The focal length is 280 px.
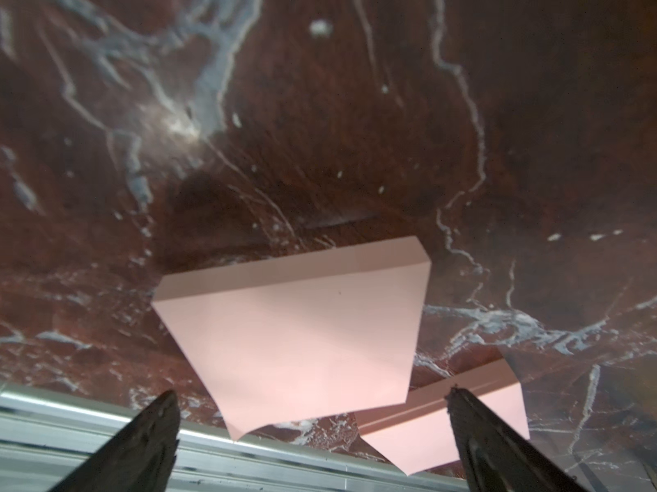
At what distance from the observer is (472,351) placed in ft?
0.41

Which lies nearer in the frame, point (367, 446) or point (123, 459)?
point (123, 459)

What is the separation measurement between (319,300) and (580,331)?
4.88 inches

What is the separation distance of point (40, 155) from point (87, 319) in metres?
0.05

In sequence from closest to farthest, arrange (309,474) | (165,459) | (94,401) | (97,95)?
(97,95) → (165,459) → (94,401) → (309,474)

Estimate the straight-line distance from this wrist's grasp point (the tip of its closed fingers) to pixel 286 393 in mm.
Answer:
14

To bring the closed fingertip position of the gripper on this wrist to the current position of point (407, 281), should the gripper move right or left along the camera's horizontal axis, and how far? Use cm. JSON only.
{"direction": "right", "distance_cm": 2.7}

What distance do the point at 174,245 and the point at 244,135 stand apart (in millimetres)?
36

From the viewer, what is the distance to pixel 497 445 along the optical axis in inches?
2.88

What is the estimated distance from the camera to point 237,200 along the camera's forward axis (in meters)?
0.07

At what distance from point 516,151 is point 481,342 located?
0.08 metres

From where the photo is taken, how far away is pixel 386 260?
0.08 metres

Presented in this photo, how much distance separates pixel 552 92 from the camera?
6.5 cm

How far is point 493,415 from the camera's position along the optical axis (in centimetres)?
8.0

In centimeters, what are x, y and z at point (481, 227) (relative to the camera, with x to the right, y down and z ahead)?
(4.6, -0.5, 8.5)

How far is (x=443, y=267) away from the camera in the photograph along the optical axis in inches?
3.66

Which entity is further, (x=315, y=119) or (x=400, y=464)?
(x=400, y=464)

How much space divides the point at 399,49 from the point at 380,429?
0.475 feet

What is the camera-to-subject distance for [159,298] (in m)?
0.07

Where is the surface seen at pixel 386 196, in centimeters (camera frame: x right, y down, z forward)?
(1.5, -1.2, 7.5)

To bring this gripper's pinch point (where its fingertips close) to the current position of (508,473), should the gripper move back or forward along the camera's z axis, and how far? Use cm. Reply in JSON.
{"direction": "back", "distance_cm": 2.6}

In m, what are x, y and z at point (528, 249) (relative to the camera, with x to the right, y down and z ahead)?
(0.065, 0.001, 0.093)

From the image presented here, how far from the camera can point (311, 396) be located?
10.8 centimetres

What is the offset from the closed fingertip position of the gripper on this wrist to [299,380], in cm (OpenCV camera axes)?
(-0.6, -0.4, 0.5)

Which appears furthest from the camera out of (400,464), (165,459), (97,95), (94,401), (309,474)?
(309,474)

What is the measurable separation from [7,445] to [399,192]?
0.20 m

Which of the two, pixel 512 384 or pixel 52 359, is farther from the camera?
pixel 512 384
